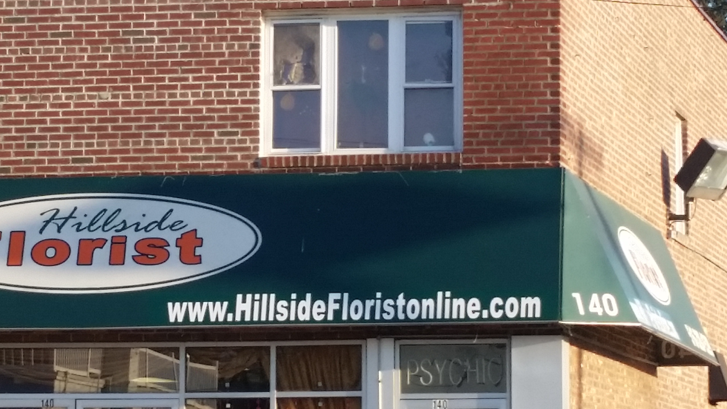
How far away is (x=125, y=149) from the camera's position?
659 inches

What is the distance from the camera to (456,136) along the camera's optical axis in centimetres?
1670

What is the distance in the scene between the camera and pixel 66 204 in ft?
54.0

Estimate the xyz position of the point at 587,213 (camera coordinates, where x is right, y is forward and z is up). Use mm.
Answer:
(2004, 16547, -79)

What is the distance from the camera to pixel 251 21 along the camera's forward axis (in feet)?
55.0

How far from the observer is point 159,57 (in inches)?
663

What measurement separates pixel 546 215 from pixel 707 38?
8.14 meters

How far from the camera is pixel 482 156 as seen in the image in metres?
16.5

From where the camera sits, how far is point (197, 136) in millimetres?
16694

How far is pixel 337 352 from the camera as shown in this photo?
1660 cm

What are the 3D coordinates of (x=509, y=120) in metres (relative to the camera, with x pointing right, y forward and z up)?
(1.31, 16.54, 0.76)

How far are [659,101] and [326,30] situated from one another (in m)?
5.32

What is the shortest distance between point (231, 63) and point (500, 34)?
2.48m

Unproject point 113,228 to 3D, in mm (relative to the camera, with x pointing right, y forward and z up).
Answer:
(-2248, 16328, -214)

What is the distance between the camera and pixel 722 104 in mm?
24479

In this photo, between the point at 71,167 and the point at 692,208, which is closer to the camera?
the point at 71,167

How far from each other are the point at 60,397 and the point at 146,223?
1895mm

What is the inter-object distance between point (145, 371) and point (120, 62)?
113 inches

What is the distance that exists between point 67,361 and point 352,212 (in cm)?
305

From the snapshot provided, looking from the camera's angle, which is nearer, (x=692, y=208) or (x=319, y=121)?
(x=319, y=121)

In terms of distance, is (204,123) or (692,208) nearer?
(204,123)
